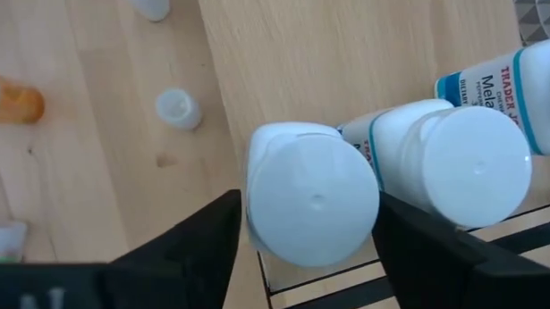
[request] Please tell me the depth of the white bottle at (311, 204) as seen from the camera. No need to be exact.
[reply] Approx. 84 mm
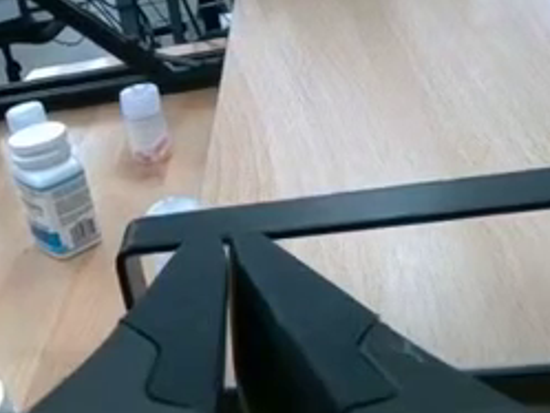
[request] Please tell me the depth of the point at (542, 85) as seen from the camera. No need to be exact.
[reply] Approx. 247 mm
